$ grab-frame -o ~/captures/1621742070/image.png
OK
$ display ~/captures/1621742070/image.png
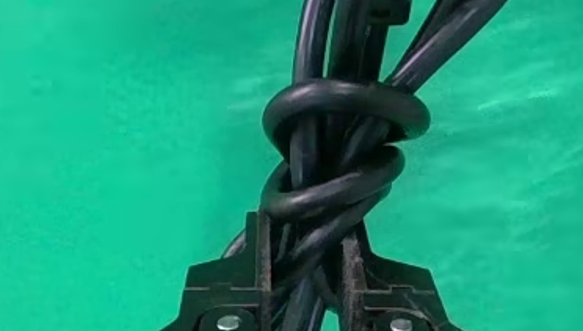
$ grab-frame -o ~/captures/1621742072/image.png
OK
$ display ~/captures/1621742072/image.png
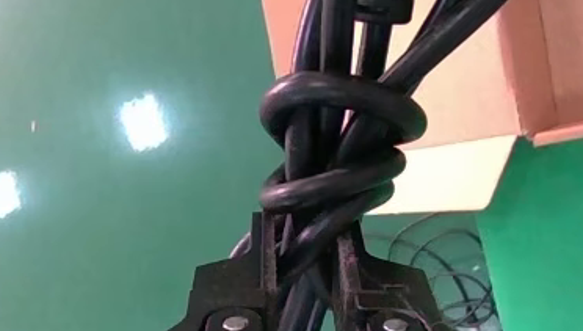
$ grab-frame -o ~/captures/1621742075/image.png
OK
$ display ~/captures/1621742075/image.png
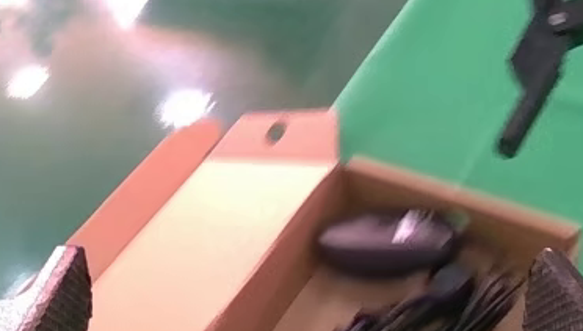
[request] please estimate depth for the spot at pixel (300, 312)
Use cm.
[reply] 50.5 centimeters
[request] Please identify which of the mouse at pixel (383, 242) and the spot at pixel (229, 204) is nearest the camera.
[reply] the mouse at pixel (383, 242)
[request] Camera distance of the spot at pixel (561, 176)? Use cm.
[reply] 53.5 centimeters
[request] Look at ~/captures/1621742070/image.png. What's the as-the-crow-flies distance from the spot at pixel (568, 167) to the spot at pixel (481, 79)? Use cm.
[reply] 4.8 centimeters
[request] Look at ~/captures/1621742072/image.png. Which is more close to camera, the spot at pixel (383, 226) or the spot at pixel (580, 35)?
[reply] the spot at pixel (580, 35)
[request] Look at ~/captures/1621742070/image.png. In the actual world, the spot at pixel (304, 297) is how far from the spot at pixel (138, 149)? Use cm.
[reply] 14.2 centimeters
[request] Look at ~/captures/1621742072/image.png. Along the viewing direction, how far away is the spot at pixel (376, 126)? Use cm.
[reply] 14.7 centimeters
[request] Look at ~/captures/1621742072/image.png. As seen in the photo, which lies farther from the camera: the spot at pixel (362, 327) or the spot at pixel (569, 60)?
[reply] the spot at pixel (569, 60)
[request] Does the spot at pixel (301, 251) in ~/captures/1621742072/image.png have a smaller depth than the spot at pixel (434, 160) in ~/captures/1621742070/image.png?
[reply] yes
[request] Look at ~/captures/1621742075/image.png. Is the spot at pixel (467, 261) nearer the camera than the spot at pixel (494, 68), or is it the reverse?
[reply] the spot at pixel (467, 261)
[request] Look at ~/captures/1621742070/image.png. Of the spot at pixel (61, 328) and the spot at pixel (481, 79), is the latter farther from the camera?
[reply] no
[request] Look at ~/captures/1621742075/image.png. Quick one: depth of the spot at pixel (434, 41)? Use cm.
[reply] 67.9 centimeters
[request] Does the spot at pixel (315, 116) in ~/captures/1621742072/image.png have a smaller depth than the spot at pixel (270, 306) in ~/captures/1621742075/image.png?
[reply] yes
